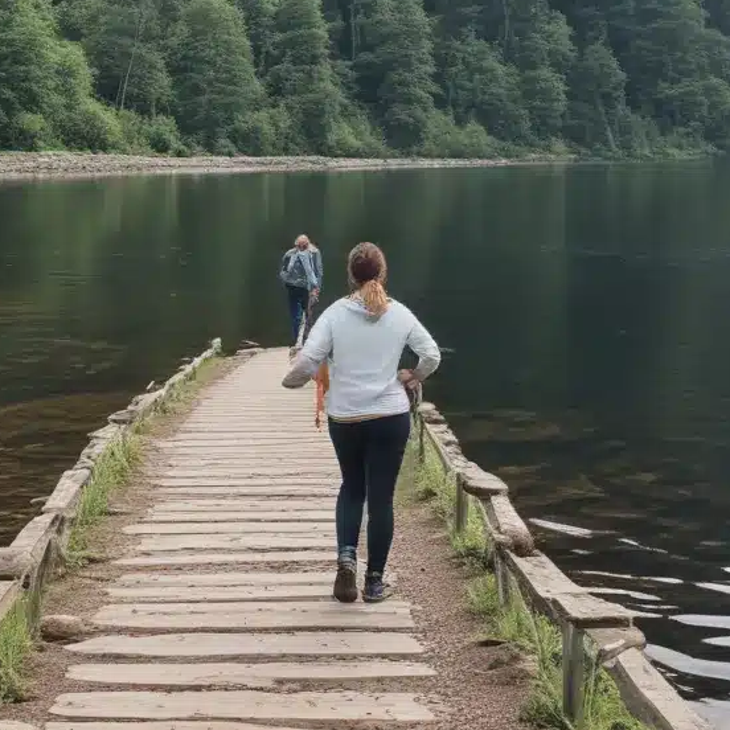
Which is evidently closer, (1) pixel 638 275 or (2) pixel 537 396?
(2) pixel 537 396

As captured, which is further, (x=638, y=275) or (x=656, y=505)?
(x=638, y=275)

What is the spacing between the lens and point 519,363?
67.7 feet

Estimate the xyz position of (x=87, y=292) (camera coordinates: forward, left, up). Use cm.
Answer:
(2650, 619, 160)

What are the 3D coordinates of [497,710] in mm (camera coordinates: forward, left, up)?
(5978, -623, -1632)

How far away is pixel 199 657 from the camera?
6575 mm

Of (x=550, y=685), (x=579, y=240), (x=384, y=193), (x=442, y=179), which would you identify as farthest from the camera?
(x=442, y=179)

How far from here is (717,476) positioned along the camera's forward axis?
47.0 ft

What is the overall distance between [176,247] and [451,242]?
8.99 metres

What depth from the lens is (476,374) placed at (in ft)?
64.3

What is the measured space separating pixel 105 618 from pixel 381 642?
1648 mm

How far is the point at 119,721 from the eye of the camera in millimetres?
5718

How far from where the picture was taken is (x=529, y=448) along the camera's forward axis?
1514 cm

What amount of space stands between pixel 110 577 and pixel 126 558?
0.45m

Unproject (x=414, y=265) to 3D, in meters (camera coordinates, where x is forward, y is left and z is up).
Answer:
(32.42, -1.33, 2.70)

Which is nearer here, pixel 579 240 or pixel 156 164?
pixel 579 240

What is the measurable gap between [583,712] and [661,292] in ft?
81.8

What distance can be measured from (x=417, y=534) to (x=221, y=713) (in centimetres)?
377

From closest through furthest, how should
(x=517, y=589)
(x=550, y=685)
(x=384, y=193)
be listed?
(x=550, y=685), (x=517, y=589), (x=384, y=193)

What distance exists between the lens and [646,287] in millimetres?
30350

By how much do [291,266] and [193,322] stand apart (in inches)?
262

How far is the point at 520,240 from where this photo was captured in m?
39.8

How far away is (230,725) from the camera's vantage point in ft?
18.7
